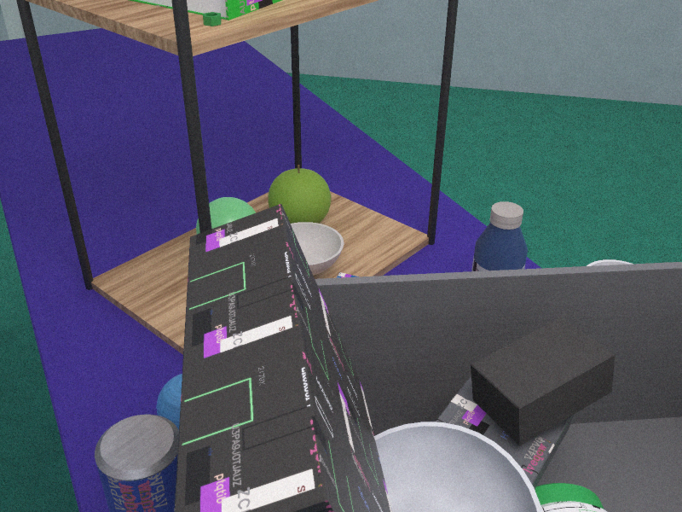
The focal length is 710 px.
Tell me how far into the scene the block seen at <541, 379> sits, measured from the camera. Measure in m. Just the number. 0.460
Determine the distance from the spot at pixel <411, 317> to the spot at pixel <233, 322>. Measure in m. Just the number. 0.234
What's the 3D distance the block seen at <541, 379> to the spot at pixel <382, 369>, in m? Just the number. 0.151
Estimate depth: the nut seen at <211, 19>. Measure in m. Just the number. 0.525
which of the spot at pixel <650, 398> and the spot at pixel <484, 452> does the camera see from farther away spot at pixel <650, 398>
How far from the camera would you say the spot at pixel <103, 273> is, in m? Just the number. 0.807
